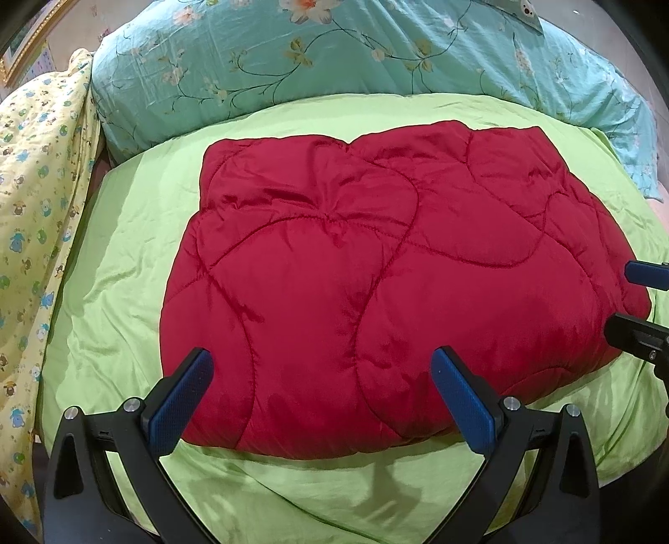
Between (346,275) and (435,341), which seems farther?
(346,275)

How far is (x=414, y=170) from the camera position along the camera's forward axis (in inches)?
8.09

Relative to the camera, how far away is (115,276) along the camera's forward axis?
301 millimetres

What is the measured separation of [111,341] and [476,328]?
38.1 centimetres

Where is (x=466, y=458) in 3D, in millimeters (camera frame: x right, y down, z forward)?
(120, 153, 147)

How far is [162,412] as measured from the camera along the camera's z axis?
6.1 centimetres

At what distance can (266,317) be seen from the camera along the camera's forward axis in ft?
0.48

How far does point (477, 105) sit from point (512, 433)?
0.60 m

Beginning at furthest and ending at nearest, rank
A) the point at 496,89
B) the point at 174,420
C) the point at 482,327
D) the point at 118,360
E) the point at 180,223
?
the point at 496,89
the point at 180,223
the point at 118,360
the point at 482,327
the point at 174,420

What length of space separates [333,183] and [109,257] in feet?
1.29

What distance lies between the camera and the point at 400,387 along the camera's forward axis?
0.396 feet

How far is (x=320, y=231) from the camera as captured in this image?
0.559 feet

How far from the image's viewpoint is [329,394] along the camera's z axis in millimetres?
127

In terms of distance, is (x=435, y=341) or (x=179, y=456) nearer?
(x=435, y=341)

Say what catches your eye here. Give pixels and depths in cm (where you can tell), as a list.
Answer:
- yellow printed quilt (38,201)
- teal floral pillow (335,59): 36.7 cm
- green bed cover (126,260): 31.7 cm
- red quilted padded garment (376,272): 14.9 cm

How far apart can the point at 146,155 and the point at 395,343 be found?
642mm

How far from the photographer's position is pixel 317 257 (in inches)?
6.23

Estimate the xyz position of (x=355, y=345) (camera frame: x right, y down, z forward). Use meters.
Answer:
(0.018, 0.038, 0.135)
